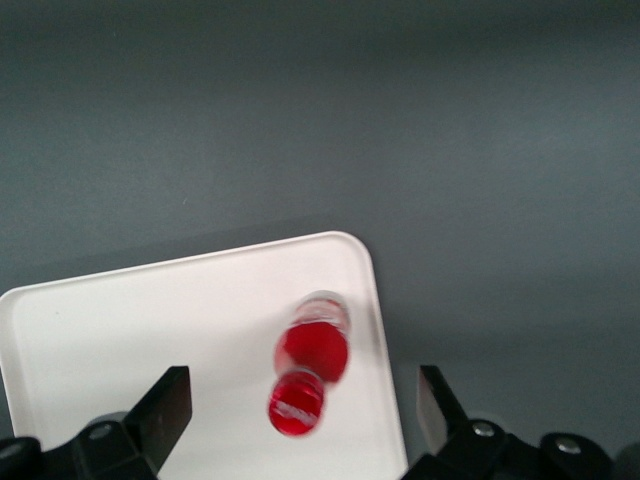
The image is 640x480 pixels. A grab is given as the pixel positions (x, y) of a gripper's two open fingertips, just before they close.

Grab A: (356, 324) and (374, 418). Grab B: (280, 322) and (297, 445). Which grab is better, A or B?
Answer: B

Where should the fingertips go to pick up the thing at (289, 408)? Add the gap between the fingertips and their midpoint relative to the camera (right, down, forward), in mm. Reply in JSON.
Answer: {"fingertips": [[259, 371], [345, 395]], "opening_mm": 50, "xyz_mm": [-13, 81, 218]}

